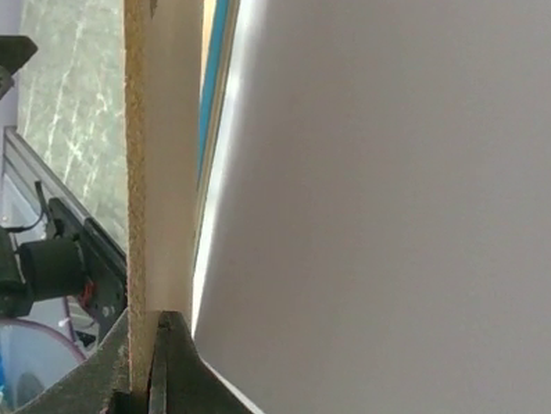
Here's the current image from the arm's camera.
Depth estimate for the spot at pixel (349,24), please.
32.8 cm
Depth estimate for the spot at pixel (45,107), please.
68.5 cm
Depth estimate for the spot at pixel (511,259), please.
27.2 cm
